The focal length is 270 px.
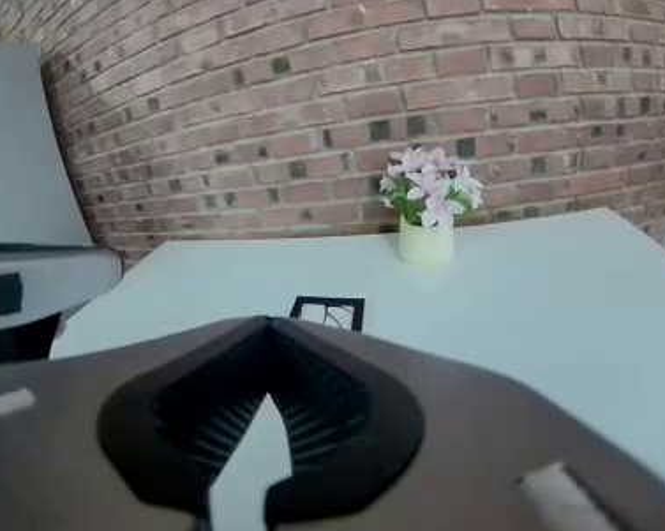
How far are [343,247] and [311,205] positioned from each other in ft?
0.412

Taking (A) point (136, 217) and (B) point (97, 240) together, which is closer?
(A) point (136, 217)

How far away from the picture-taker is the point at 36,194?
46.4 cm

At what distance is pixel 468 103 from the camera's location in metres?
0.455

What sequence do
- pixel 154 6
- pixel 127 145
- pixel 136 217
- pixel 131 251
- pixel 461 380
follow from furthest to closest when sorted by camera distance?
pixel 131 251 > pixel 136 217 > pixel 127 145 > pixel 154 6 > pixel 461 380

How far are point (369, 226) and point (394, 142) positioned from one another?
0.202 m

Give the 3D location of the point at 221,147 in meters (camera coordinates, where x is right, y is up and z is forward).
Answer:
(-0.258, 0.273, 0.543)

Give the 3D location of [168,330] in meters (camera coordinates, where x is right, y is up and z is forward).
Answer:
(-0.271, -0.126, 0.412)

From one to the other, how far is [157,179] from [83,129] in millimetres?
347

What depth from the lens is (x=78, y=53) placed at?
38.1 centimetres

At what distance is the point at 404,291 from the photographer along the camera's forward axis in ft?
1.478

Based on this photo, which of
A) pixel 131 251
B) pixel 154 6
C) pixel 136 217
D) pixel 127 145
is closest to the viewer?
pixel 154 6

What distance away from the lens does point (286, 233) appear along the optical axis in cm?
66.3

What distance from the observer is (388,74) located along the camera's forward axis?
1.425ft

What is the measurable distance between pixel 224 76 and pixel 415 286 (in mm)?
570

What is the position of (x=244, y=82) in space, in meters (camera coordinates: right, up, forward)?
(-0.178, 0.386, 0.451)

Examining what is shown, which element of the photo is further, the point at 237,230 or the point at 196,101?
the point at 237,230

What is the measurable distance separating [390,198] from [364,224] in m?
0.134

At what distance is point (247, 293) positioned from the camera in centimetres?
48.6

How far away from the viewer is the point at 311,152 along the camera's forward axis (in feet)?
1.764

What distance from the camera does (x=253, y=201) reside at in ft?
2.034

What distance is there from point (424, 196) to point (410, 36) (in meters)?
0.312

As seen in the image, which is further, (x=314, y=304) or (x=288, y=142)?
(x=288, y=142)
